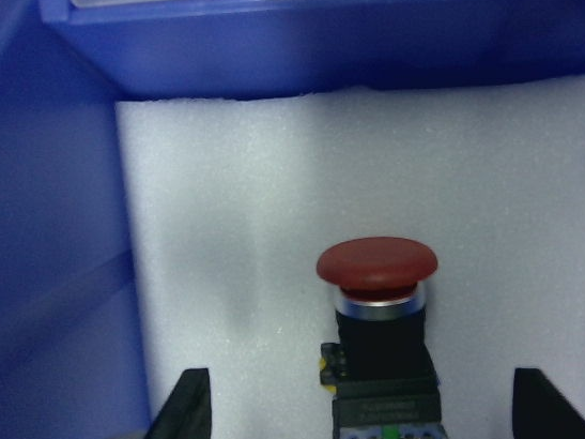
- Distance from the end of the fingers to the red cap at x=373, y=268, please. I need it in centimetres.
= 4.1
